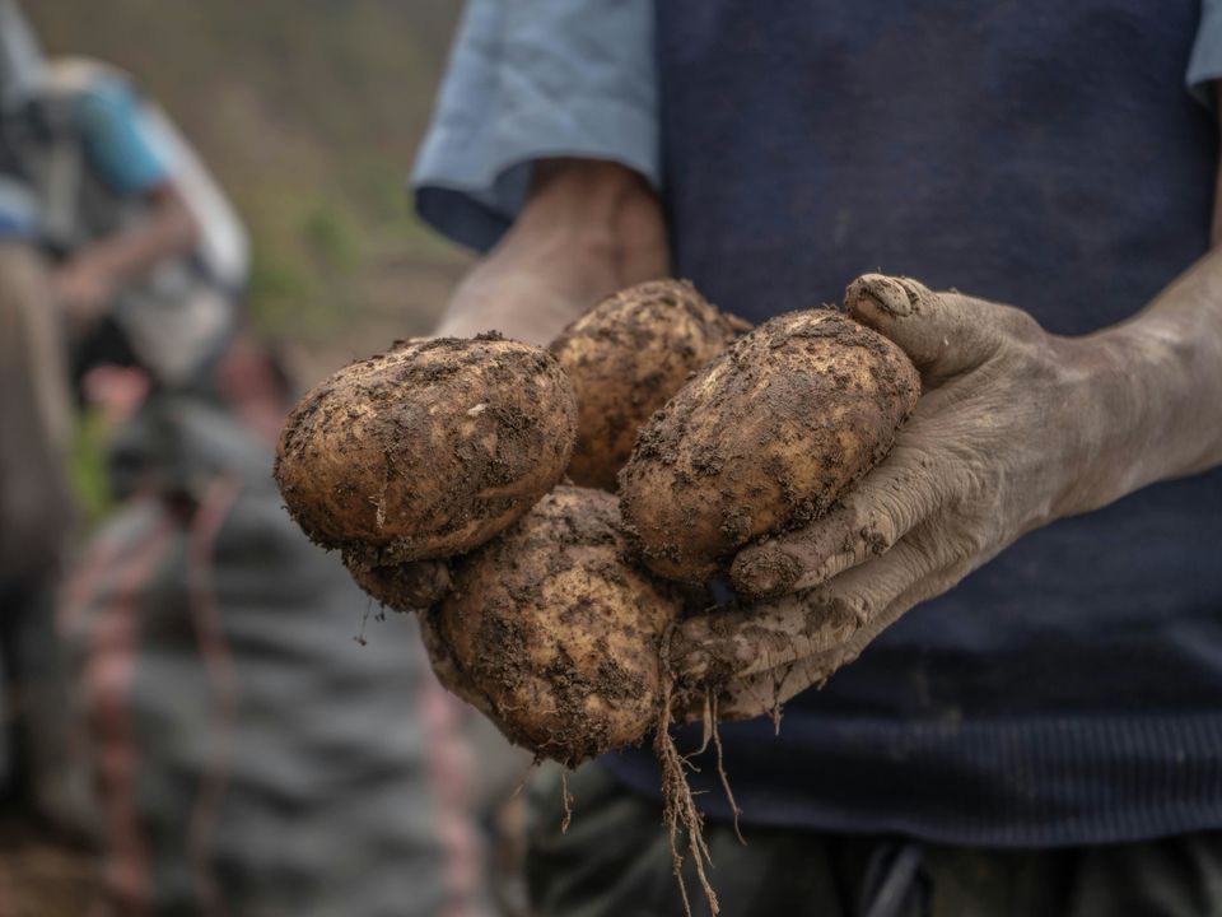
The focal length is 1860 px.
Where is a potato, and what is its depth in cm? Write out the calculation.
Location: (428, 448)
Opposite edges: (285, 497), (573, 398)
Apparent size = √((573 - 285)² + (497 - 398)²) = 305 px
Physical size ≈ 10.0 cm
Depth = focal length × physical size / apparent size = 1860 × 10.0 / 305 = 61.0 cm
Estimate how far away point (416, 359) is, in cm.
62.0
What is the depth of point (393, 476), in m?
0.600
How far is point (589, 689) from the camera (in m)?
0.608
